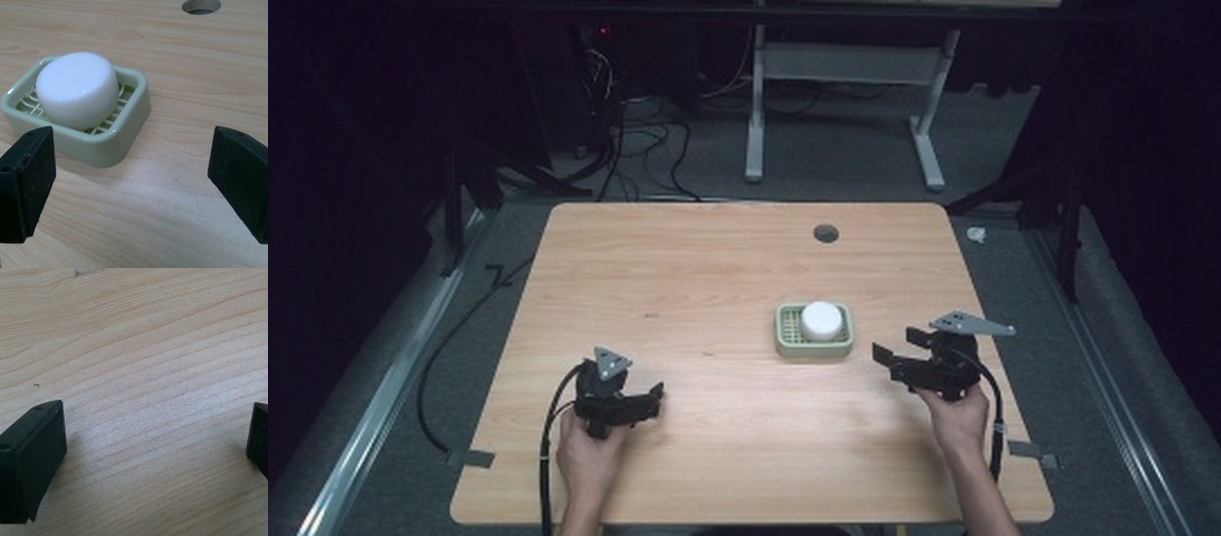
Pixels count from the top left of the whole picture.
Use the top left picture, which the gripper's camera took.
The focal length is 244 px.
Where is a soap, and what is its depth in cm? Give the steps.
Location: (77, 88)
Edges: (42, 105), (115, 76)
Size in pixels = √((115 − 42)² + (105 − 76)²) = 79 px
Actual size ≈ 6.1 cm
Distance = focal length × actual size / size in pixels = 244 × 6.1 / 79 = 18.8 cm
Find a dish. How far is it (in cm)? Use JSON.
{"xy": [130, 120], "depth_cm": 18.5}
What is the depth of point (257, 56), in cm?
24.5
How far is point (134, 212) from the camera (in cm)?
16.9
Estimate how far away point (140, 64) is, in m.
0.269
